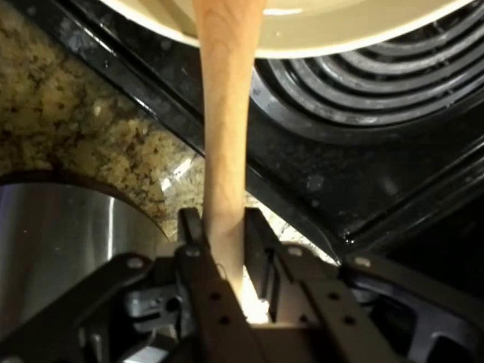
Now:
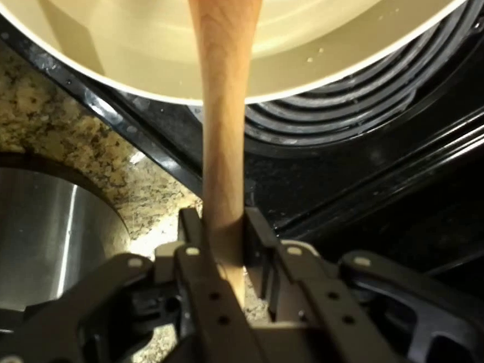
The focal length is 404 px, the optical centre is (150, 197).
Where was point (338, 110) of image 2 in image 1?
[426, 75]
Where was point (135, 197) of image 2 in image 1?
hidden
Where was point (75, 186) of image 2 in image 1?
[112, 198]
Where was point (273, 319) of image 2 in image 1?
on the gripper
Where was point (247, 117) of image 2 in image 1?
[316, 93]
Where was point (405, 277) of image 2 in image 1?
on the gripper
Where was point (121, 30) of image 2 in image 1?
out of view
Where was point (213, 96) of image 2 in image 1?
moved
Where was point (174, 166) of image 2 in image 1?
hidden
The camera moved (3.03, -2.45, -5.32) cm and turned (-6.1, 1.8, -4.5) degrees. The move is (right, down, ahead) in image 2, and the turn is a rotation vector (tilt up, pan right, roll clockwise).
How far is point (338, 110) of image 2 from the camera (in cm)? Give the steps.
Same point in image 1: (426, 75)
Lens distortion: small
Corrected for the turn = (426, 75) rotated by (6.1, -1.8, 4.5) degrees = (428, 52)
Parallax in x = 428 - 338 = 90 px
Pixels from centre = 428 - 150 = 278 px
Depth = (focal length * move right - pixels from centre * move ahead) / parallax = (404 * 3.03 - 278 * (-5.32)) / 90 = (1224.12 - (-1478.96)) / 90 = 2703.08 / 90 = 30.0 cm
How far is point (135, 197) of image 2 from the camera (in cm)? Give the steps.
Same point in image 1: hidden, so can't triangulate
Depth: about 44.7 cm
